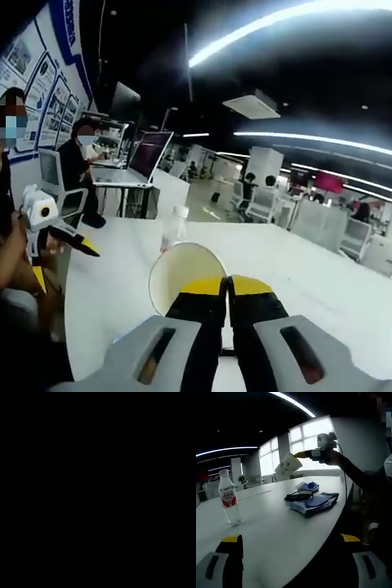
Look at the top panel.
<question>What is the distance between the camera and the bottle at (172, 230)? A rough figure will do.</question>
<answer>The depth is 36 cm.</answer>
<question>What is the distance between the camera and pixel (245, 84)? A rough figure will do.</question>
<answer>The depth is 269 cm.</answer>
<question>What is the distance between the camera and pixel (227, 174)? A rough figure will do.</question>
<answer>The depth is 548 cm.</answer>
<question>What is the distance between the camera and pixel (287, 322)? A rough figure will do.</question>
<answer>The depth is 5 cm.</answer>
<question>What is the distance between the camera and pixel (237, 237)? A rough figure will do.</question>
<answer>The depth is 76 cm.</answer>
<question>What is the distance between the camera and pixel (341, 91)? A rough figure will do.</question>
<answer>The depth is 155 cm.</answer>
